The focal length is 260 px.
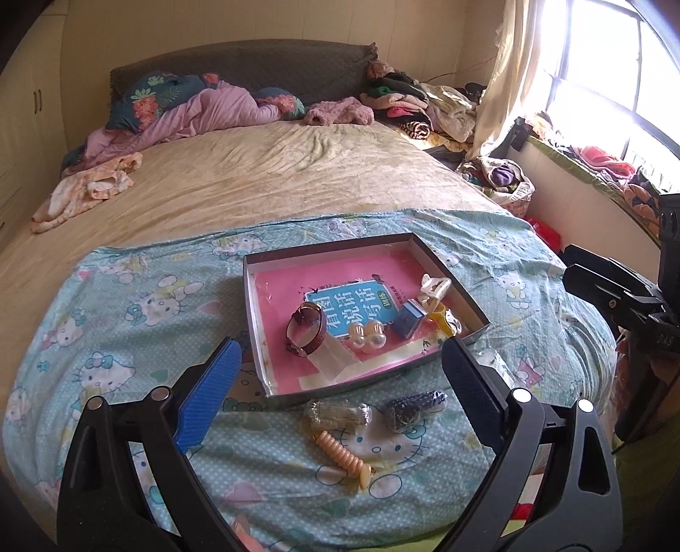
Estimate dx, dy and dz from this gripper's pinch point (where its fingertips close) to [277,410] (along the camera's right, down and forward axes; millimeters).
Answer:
(-64, 112, 111)

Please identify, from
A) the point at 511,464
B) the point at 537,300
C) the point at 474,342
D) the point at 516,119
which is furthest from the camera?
the point at 516,119

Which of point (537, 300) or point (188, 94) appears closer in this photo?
point (537, 300)

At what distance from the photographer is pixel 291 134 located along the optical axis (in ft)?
3.51

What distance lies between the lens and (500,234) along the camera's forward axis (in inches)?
22.96

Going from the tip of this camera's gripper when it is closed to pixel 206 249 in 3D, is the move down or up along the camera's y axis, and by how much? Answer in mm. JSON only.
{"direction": "up", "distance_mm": 74}

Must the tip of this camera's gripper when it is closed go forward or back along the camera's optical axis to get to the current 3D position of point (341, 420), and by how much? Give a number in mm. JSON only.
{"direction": "forward", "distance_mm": 106}

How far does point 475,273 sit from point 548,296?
0.18m

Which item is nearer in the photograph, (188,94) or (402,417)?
(402,417)

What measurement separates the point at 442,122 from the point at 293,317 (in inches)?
70.12

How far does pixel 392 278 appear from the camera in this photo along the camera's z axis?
0.41 m

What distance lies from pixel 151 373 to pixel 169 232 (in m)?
0.32

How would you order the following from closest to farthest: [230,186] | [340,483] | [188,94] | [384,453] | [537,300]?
[340,483] → [384,453] → [537,300] → [230,186] → [188,94]

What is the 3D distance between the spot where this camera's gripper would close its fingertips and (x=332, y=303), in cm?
23.3

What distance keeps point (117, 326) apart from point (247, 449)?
0.844 ft

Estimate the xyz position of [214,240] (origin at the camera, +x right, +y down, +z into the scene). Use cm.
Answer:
(-23.2, -5.6, 44.7)

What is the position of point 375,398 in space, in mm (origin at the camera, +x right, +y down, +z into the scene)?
(41, 144, 271)

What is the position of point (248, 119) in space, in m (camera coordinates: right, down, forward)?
(-0.491, -0.816, 1.185)

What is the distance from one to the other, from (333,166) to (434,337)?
0.63 meters

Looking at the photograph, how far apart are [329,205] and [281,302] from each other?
304mm

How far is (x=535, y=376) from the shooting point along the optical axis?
290 millimetres

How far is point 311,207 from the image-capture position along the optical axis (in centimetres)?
56.5

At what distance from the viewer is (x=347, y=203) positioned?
602 mm

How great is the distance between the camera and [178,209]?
1.696 feet

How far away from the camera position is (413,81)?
1607mm

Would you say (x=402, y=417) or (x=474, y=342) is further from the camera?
(x=474, y=342)

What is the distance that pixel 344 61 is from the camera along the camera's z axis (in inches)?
60.26
